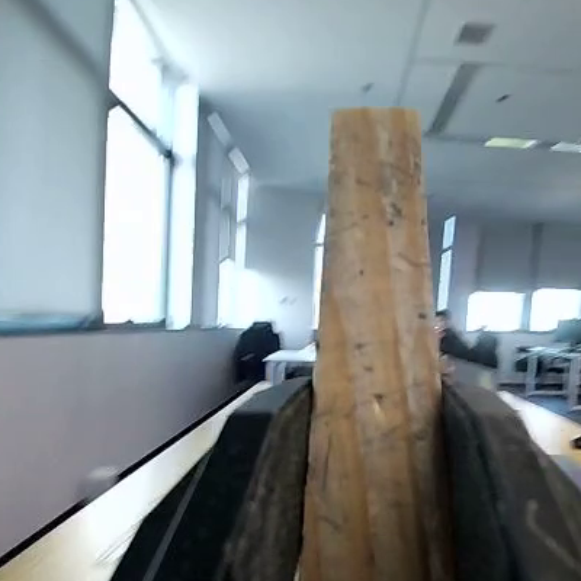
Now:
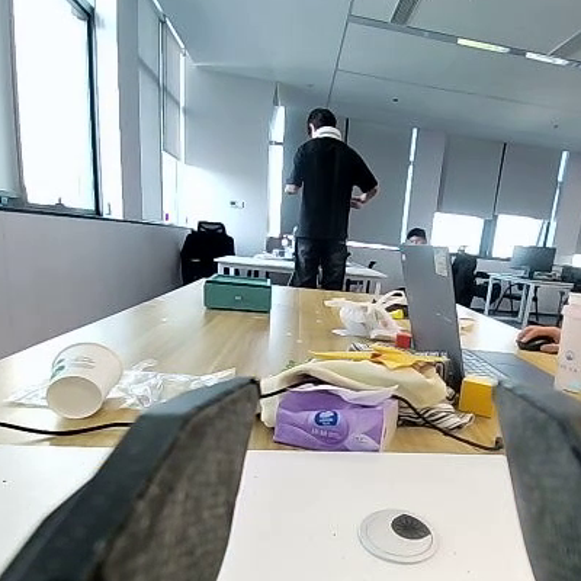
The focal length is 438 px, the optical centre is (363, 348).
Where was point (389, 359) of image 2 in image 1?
hidden
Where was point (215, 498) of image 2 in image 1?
on the gripper
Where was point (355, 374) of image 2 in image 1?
hidden
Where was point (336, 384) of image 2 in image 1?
hidden
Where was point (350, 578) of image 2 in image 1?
out of view
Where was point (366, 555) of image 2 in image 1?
out of view
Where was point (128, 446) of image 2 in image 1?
on the gripper
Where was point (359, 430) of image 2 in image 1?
hidden
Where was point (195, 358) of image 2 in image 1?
hidden
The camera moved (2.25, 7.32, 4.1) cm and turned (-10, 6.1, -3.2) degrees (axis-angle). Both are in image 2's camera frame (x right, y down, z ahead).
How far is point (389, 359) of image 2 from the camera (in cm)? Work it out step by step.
In image 1: hidden, so can't triangulate
Estimated depth ~ 57.5 cm
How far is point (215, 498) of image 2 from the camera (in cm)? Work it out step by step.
In image 1: it moves with the camera, so can't triangulate
Estimated depth ~ 7.8 cm
